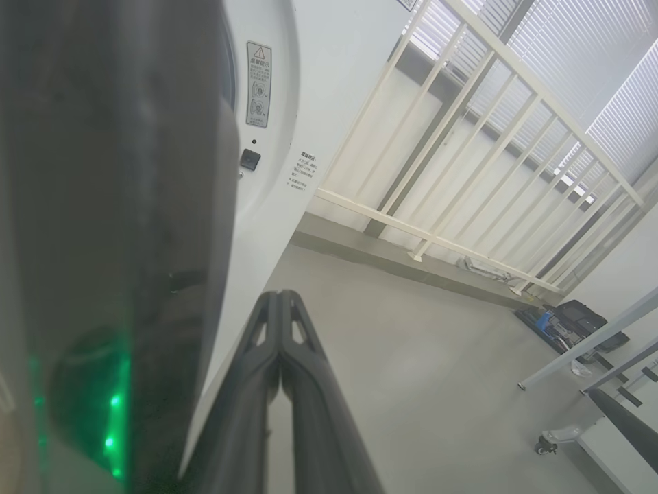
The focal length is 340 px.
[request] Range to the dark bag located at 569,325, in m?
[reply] Roughly 2.050 metres from the viewpoint.
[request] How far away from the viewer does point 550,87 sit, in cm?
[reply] That's 152.1 centimetres.
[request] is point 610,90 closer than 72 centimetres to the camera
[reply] no
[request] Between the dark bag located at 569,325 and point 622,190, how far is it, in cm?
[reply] Straight line: 77.4 centimetres.
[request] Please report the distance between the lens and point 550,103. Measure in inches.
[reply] Maybe 55.0 inches.
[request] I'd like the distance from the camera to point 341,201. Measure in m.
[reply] I'd say 1.484 metres.
